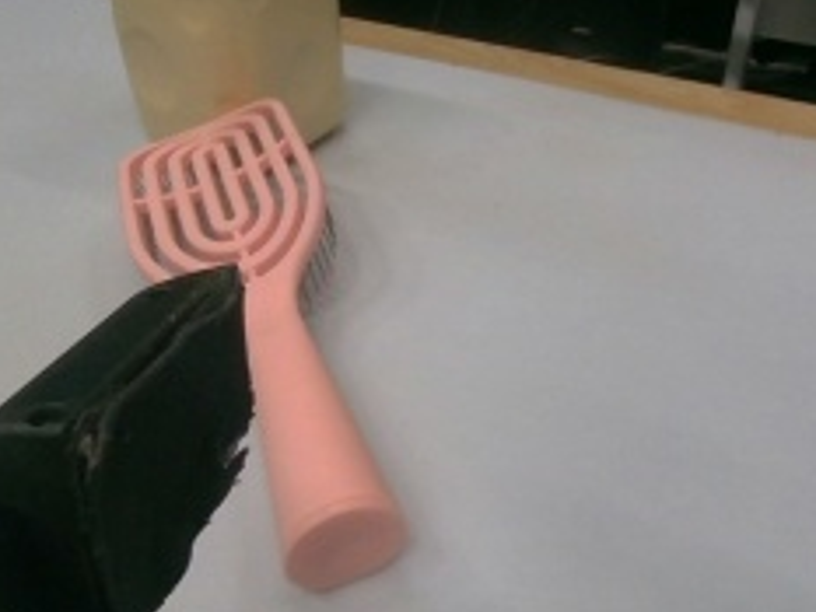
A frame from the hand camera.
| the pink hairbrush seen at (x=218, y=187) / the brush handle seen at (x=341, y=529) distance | 159 millimeters. |
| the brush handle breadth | 26 millimeters. |
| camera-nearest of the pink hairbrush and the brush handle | The brush handle. |
